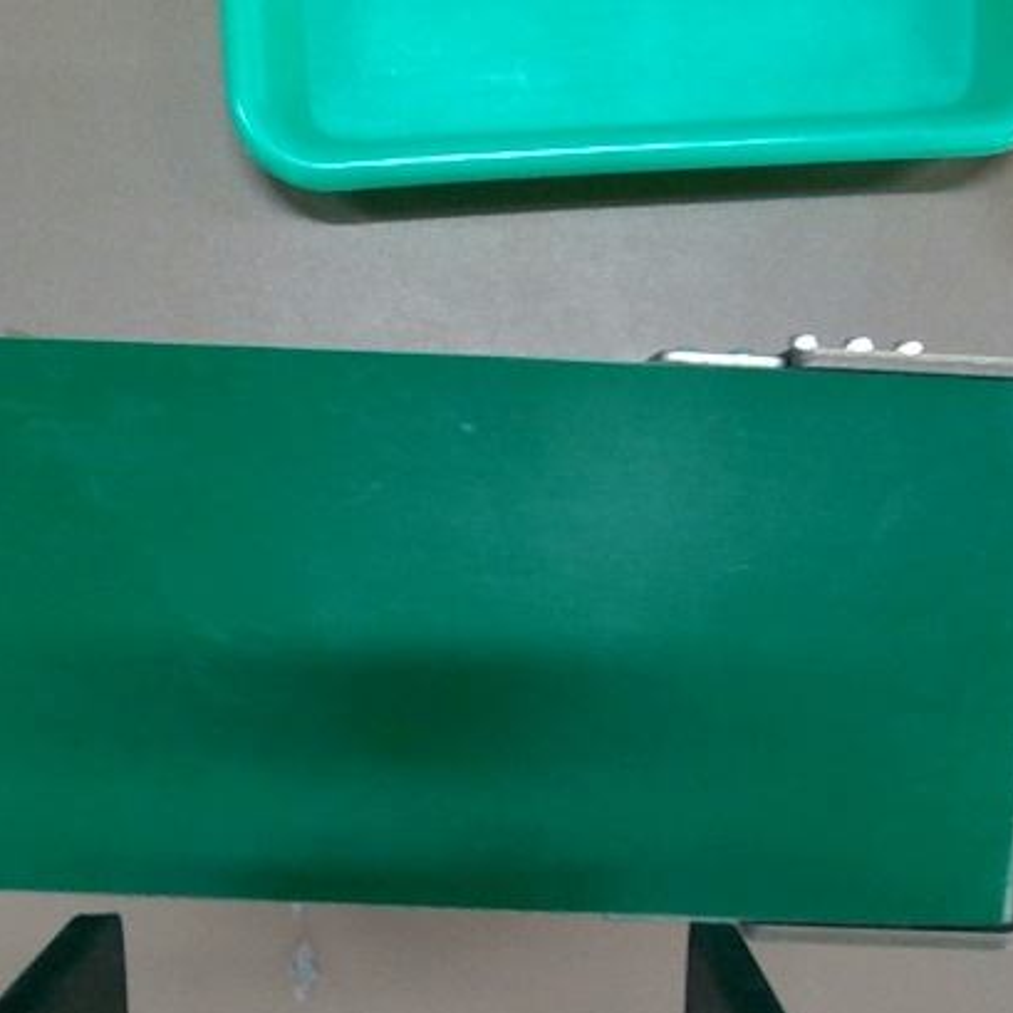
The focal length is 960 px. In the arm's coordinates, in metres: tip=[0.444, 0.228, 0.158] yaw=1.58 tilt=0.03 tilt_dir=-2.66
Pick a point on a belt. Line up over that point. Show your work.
Belt: pixel (372, 645)
Going straight down, the gripper lands at: (438, 789)
Error right in the image ~ -0.017 m
Error up in the image ~ 0.040 m
Image right, in the arm's axes = (cos(yaw), sin(yaw)) = (cos(1.58), sin(1.58)) = (-0.009, 1.000)
Image up, in the arm's axes = (-sin(yaw), cos(yaw)) = (-1.000, -0.009)
Move = error right * image right + error up * image up = -0.017 * (-0.009, 1.000) + 0.040 * (-1.000, -0.009) = (-0.040, -0.017) m
Goal = tip + move = (0.444, 0.228) + (-0.040, -0.017) = (0.404, 0.211) m
Distance to move = sqrt((-0.040)**2 + (-0.017)**2) = 0.043 m
Lined up to begin with (within 0.02 m)? 0.043 >= 0.02, so no
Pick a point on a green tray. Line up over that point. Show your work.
Green tray: pixel (642, 154)
Going straight down, the gripper lands at: (438, 789)
Error right in the image ~ 0.062 m
Error up in the image ~ 0.180 m
Image right, in the arm's axes = (cos(yaw), sin(yaw)) = (cos(1.58), sin(1.58)) = (-0.009, 1.000)
Image up, in the arm's axes = (-sin(yaw), cos(yaw)) = (-1.000, -0.009)
Move = error right * image right + error up * image up = 0.062 * (-0.009, 1.000) + 0.180 * (-1.000, -0.009) = (-0.181, 0.060) m
Goal = tip + move = (0.444, 0.228) + (-0.181, 0.060) = (0.263, 0.288) m
Distance to move = sqrt((-0.181)**2 + 0.060**2) = 0.191 m
Lined up to begin with (within 0.02 m)? 0.191 >= 0.02, so no
